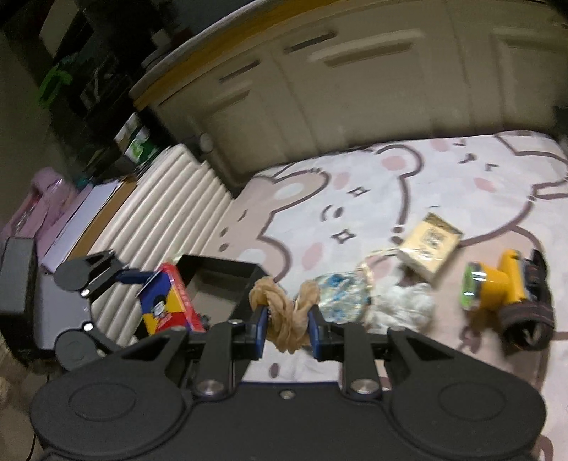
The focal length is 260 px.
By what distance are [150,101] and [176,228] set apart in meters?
0.370

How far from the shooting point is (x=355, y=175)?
472 mm

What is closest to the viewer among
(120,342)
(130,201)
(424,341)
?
(424,341)

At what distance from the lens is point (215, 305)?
0.417m

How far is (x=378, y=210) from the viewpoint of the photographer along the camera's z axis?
38.9 cm

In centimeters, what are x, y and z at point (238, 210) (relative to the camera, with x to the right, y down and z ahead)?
(-11.6, -7.8, 58.2)

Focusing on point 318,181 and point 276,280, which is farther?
point 318,181

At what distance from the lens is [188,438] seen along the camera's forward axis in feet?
0.125

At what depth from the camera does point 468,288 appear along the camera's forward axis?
0.221m

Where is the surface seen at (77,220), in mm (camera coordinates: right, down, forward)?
(-421, -49, 394)

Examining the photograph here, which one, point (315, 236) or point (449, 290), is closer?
point (449, 290)

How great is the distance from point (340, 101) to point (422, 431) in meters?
0.546

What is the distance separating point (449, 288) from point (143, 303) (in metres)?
0.347

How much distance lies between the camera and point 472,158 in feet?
1.201

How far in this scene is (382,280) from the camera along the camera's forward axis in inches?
12.24

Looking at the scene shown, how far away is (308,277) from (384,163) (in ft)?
0.860

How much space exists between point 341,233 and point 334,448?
0.366 m

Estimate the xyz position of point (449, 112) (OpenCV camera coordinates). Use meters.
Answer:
(0.310, -0.259, 0.397)

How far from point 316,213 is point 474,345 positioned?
32.3cm

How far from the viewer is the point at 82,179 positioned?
0.713 meters

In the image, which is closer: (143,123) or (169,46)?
(169,46)

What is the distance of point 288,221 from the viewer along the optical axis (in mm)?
473

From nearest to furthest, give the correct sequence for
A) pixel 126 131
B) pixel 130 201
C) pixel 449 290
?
pixel 449 290 → pixel 130 201 → pixel 126 131
